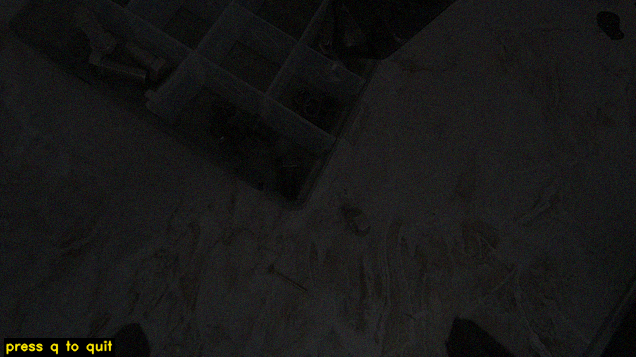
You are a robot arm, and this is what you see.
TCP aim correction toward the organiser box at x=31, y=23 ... 23.8 centimeters left; 7.2 centimeters up
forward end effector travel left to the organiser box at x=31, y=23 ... 24.3 centimeters
